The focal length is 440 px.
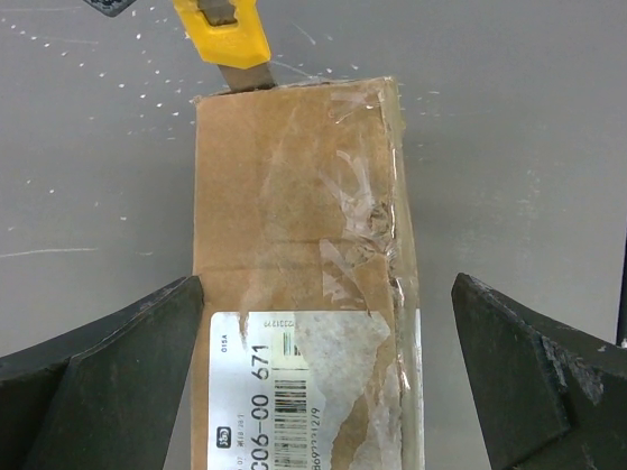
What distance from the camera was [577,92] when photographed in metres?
0.212

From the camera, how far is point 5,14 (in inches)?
10.72

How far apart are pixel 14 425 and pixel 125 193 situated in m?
0.194

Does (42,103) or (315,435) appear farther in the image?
(42,103)

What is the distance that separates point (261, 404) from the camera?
142 millimetres

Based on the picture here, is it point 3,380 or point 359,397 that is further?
point 359,397

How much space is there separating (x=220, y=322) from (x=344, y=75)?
14.9 centimetres

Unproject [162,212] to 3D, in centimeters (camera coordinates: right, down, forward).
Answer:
(-8.1, -1.2, 23.7)

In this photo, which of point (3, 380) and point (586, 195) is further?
point (586, 195)

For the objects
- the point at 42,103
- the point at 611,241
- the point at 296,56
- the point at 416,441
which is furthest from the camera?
the point at 42,103

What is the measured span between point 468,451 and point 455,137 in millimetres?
149

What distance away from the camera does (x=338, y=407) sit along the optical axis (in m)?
0.137

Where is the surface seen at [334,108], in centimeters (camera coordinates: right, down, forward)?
(0.7, -4.4, 15.2)

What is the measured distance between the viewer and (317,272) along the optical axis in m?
0.144

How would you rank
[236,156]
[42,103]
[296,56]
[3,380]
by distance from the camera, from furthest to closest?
[42,103] > [296,56] > [236,156] > [3,380]

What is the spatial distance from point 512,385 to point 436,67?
175 millimetres

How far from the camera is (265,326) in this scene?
0.145 metres

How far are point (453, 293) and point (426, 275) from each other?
6.1 centimetres

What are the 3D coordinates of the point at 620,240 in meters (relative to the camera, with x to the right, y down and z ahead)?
(0.143, 0.003, 0.199)

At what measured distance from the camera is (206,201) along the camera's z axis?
15.5 cm

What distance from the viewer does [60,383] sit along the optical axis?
7.4 cm

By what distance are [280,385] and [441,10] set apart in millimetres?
204

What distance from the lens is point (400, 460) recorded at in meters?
0.132
